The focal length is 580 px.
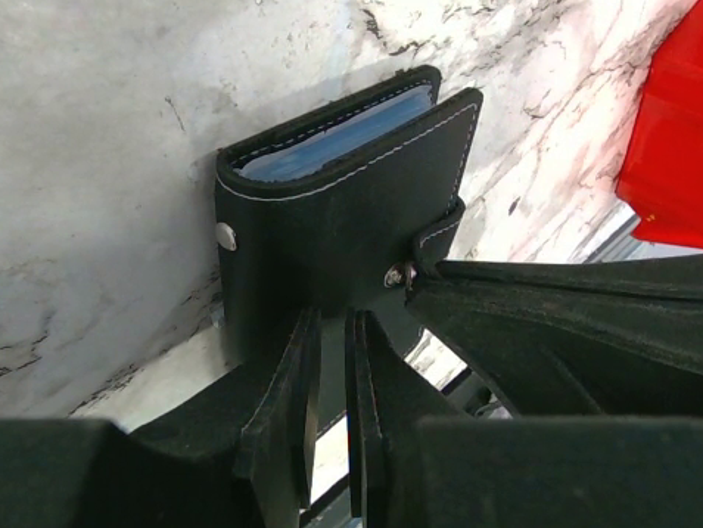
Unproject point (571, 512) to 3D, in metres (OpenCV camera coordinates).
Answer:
(0.012, 0.013, 0.031)

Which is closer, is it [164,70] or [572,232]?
[164,70]

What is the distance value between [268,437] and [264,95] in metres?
0.071

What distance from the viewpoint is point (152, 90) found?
97 mm

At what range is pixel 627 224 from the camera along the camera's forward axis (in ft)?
1.817

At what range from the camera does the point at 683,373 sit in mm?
120

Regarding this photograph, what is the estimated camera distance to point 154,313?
12.9 centimetres

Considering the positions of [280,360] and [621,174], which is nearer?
[280,360]

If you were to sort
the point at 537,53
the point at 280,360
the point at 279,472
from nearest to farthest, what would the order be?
the point at 279,472, the point at 280,360, the point at 537,53

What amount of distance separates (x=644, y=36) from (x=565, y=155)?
0.228 ft

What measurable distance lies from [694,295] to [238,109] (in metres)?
0.106

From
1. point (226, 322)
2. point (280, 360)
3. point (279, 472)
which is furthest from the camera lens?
point (226, 322)

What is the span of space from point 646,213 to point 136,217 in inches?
15.61

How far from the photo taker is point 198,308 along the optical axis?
139 millimetres

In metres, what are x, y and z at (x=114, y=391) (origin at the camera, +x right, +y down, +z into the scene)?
(-0.055, 0.029, 0.134)

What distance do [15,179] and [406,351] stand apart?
5.64 inches

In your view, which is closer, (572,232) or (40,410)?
(40,410)

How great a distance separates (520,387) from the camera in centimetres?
15.6

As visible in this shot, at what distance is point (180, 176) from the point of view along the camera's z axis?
113 millimetres

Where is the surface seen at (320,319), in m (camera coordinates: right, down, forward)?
(-0.008, 0.014, 0.145)

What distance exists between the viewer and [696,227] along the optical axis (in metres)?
0.379

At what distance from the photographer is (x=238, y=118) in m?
0.115

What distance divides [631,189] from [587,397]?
31.4 centimetres
